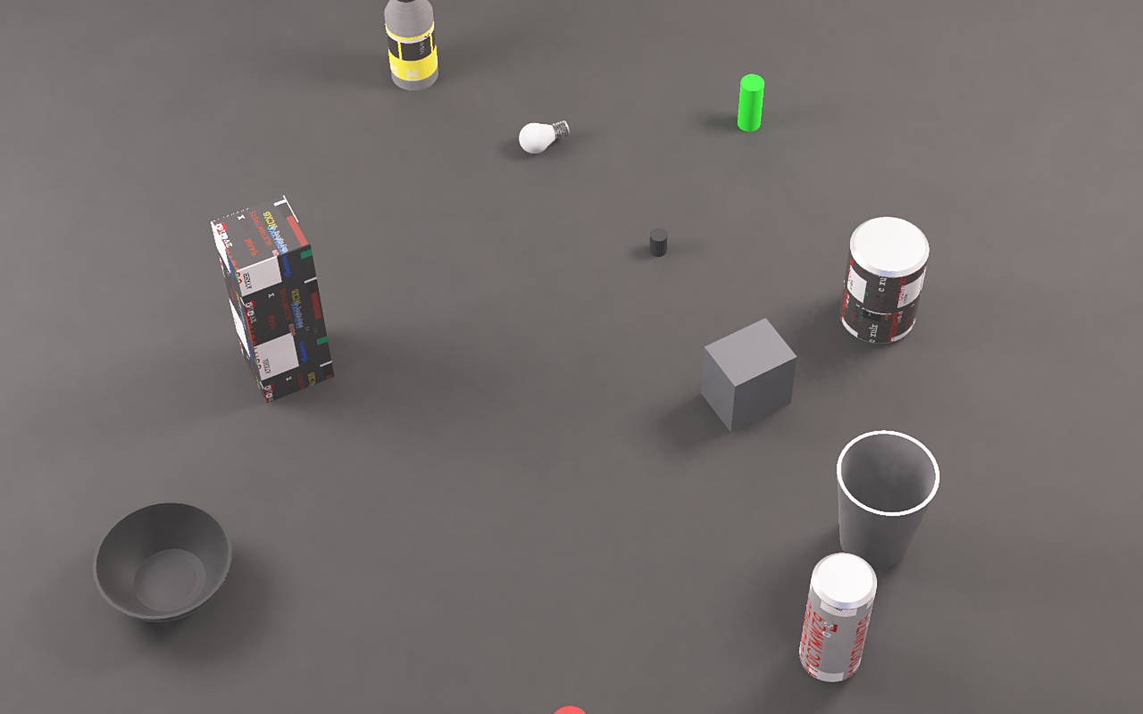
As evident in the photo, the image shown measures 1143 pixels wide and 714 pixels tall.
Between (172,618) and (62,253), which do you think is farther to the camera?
(62,253)

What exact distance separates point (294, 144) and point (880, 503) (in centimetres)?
73.9

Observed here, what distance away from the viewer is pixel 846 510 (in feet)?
5.620

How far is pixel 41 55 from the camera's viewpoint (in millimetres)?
2175

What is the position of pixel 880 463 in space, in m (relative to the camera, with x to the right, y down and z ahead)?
(0.274, 0.095, 1.755)

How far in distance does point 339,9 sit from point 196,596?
2.493ft

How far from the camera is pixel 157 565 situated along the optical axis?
177.7cm

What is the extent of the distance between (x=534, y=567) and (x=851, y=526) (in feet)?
0.936

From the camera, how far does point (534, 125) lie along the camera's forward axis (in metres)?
2.060

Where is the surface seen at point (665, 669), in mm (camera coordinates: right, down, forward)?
(82, 271, 1713)

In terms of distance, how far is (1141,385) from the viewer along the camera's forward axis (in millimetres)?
1890

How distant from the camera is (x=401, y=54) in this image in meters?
2.096

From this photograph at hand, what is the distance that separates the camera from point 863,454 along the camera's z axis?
1.741m

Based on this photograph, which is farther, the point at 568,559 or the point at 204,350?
the point at 204,350

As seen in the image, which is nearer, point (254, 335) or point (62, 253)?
point (254, 335)

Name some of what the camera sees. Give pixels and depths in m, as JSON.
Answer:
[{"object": "box", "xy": [274, 297], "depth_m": 1.779}, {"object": "can", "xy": [883, 279], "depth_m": 1.841}]

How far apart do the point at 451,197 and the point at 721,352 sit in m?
0.376

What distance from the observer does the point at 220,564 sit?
5.775 feet
